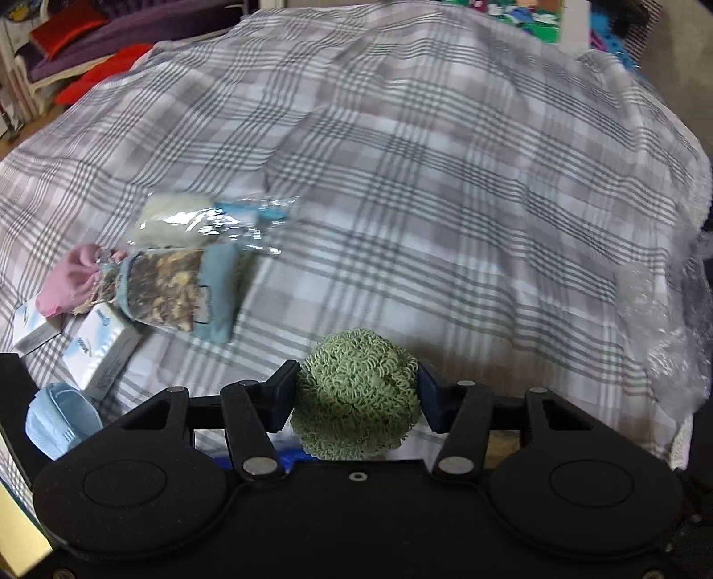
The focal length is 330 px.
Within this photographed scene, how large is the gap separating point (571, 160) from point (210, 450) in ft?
1.700

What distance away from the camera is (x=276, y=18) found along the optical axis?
1.502 ft

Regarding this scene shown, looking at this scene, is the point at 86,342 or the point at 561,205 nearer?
the point at 86,342

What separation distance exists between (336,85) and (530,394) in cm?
42.0

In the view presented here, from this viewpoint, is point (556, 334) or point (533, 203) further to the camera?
point (533, 203)

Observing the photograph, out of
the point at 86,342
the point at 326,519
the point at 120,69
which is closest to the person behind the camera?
the point at 326,519

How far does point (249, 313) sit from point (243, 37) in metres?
0.471

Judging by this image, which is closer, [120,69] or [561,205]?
[561,205]

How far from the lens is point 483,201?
340 mm

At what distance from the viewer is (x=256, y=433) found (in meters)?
0.071

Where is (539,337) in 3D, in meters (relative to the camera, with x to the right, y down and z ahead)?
(0.158, 0.041, 0.261)

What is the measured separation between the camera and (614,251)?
363 millimetres

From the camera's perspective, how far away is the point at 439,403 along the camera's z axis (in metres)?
0.099

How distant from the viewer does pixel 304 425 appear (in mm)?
123

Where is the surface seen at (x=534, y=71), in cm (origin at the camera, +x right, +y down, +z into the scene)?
(26.1, -32.9, 36.5)

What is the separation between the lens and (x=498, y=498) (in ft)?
0.160

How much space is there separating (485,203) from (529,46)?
0.339 metres

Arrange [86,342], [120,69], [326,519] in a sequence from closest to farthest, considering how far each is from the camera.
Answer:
[326,519] → [86,342] → [120,69]

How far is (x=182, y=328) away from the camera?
0.227m

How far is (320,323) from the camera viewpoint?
247mm

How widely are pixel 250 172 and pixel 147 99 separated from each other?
231mm

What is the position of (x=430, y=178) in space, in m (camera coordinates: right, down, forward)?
(0.076, -0.122, 0.342)

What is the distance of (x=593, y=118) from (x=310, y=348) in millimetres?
486
